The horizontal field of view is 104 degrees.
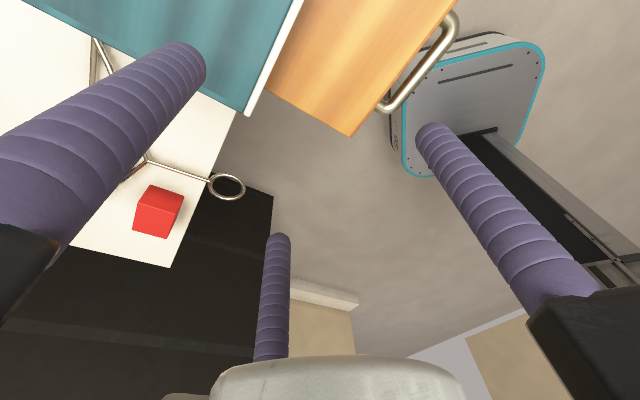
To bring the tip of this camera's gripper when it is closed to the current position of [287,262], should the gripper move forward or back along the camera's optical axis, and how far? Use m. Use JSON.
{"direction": "forward", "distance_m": 0.019}

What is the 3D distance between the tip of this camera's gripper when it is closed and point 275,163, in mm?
1262

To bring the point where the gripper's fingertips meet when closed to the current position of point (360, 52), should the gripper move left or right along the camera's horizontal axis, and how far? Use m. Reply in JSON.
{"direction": "right", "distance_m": 0.042}

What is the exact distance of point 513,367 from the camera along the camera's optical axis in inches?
116.81

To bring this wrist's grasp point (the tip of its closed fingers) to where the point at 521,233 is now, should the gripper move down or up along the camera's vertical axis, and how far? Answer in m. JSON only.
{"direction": "down", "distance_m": 0.032}

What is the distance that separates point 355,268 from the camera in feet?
6.978

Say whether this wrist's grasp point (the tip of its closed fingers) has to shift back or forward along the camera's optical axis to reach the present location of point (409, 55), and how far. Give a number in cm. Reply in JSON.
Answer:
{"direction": "forward", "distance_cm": 7.4}

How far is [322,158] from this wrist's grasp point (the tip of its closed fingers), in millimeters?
1244

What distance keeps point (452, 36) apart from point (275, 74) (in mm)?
182

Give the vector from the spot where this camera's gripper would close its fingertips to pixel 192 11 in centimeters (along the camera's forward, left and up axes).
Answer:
(2.3, 7.3, 9.8)

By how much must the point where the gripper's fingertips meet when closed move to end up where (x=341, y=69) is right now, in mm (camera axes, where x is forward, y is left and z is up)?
(78, -27, 90)

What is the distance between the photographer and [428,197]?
1620 millimetres

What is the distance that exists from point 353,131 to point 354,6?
4.02 inches

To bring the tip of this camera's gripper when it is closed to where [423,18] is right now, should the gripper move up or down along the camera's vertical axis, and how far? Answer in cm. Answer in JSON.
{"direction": "up", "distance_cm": 11.9}

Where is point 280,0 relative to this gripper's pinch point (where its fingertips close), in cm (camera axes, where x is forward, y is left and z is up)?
(2.2, 1.6, 10.5)

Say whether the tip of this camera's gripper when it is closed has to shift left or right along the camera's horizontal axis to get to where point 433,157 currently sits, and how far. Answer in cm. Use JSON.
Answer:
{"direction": "right", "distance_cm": 5.9}

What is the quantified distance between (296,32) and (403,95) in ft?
0.477

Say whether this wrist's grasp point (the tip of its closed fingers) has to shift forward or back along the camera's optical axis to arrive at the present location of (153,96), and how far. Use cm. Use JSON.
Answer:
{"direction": "back", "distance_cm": 7.5}

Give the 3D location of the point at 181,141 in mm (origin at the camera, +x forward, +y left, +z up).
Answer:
(405, 222, 94)

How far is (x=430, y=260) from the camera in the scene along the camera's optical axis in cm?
212.2
